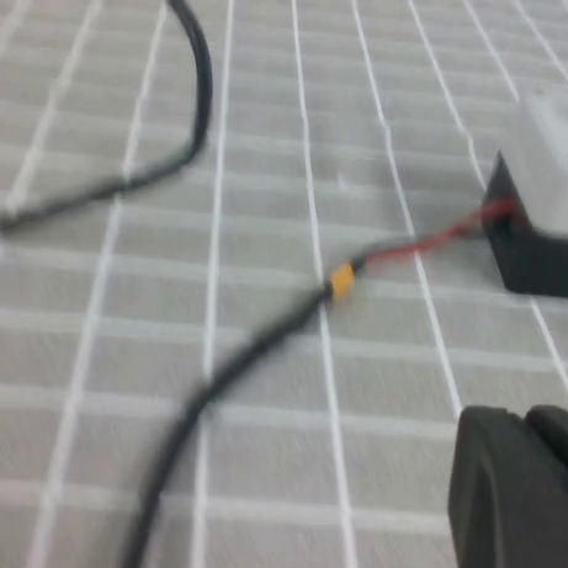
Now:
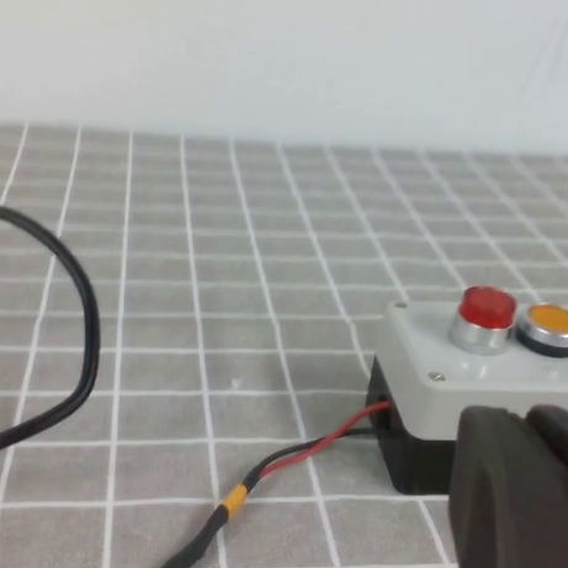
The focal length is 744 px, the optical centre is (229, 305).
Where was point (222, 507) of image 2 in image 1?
[326, 282]
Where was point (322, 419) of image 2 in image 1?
[432, 218]
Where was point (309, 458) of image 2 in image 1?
[416, 255]
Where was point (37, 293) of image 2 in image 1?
[138, 76]
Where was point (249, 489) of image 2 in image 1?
[354, 270]
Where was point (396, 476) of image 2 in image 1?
[508, 278]
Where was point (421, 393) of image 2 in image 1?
[559, 180]
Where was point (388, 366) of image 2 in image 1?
[514, 161]
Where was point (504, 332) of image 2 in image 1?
out of view
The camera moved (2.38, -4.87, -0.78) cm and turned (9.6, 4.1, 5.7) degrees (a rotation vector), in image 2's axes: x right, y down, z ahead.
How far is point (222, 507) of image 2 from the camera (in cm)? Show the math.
In image 1: (326, 282)
Lens distortion: small
Without the rotation = (326, 282) rotated by (-9.6, -4.1, -5.7) degrees = (276, 400)
Parallax in y = 400 - 507 = -107 px
Pixels from centre = 400 - 305 = 95 px
Depth = (focal length * move down - pixels from centre * move ahead) / parallax = (744 * (-4.87) - 95 * (-0.78)) / (-107) = (-3623.28 - (-74.1)) / (-107) = -3549.18 / (-107) = 33.2 cm
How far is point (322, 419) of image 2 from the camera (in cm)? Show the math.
In image 1: (432, 218)
Lens distortion: small
Without the rotation = (432, 218) rotated by (-9.6, -4.1, -5.7) degrees = (371, 327)
Parallax in y = 327 - 419 = -92 px
Pixels from centre = 327 - 305 = 22 px
Depth = (focal length * move down - pixels from centre * move ahead) / parallax = (744 * (-4.87) - 22 * (-0.78)) / (-92) = (-3623.28 - (-17.16)) / (-92) = -3606.12 / (-92) = 39.2 cm
